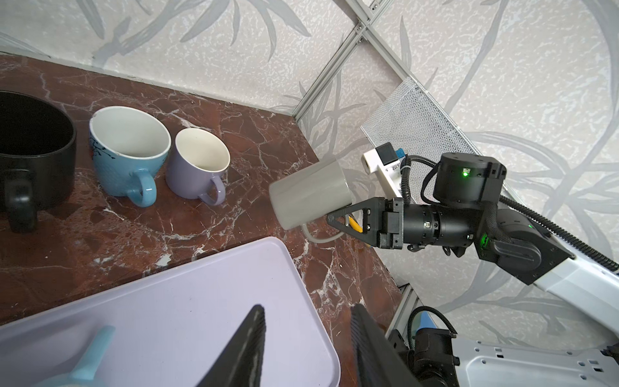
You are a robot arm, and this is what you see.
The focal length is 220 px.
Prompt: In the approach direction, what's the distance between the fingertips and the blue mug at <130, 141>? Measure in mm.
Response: about 247 millimeters

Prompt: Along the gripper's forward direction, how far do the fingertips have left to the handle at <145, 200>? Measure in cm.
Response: about 18 centimeters

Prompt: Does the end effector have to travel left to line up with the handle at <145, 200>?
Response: yes

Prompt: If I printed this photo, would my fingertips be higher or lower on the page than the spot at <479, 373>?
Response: higher

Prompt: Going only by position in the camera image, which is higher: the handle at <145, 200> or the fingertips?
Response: the handle at <145, 200>

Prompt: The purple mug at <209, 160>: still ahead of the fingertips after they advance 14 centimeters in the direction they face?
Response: yes

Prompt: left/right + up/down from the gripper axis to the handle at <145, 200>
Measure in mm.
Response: left: 201 millimeters, down: 42 millimeters

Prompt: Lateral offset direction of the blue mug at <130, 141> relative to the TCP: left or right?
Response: left

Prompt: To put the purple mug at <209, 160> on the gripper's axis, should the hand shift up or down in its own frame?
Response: down

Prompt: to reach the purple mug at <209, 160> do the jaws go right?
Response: no

